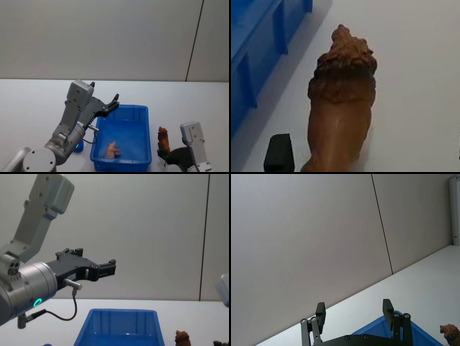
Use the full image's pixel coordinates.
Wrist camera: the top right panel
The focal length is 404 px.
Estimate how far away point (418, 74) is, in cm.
28.8
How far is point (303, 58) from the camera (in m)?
0.28
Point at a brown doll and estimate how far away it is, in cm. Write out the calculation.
Position in the image: (339, 109)
Endpoints: (308, 128), (367, 133)
Apparent size = √((367 - 308)² + (133 - 128)²) = 59 px
Real size ≈ 2.9 cm
Depth = focal length × real size / apparent size = 404 × 2.9 / 59 = 19.9 cm
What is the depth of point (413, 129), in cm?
25.7
